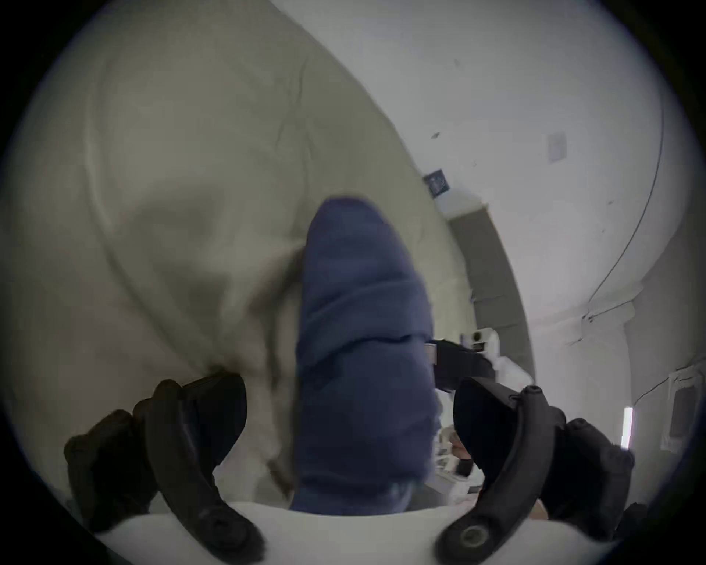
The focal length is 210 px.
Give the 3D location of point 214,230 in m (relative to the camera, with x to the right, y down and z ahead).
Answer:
(-0.066, -0.025, 0.084)

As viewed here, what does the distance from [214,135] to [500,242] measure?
1.31 m

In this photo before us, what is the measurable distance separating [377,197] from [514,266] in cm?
202.1

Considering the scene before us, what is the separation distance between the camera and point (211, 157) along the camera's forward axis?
85 millimetres

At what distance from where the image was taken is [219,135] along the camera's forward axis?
90mm

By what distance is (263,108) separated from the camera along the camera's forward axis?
0.12 meters

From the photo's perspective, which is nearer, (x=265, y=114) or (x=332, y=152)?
(x=265, y=114)

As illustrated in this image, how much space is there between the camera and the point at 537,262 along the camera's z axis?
4.826 ft

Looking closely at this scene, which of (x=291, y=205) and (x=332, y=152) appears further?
(x=332, y=152)

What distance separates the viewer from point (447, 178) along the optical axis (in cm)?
109.5

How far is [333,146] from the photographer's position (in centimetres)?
21.0

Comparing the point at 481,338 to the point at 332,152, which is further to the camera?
the point at 481,338

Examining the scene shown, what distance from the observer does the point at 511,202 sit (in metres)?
1.15

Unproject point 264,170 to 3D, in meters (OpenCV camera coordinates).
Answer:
(-0.059, -0.075, 0.117)

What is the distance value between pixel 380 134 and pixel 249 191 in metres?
0.50

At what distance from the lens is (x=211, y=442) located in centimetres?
5.2

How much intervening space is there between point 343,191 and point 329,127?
0.352ft

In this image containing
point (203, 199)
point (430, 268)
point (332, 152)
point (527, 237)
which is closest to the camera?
point (203, 199)

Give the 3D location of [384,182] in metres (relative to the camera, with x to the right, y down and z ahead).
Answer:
(0.053, -0.171, 0.328)

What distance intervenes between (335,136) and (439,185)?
1.17 meters

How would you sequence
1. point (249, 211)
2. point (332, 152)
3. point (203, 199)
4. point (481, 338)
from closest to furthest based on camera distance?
point (203, 199)
point (249, 211)
point (332, 152)
point (481, 338)

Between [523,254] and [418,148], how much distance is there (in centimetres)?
149.6

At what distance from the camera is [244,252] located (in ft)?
0.32
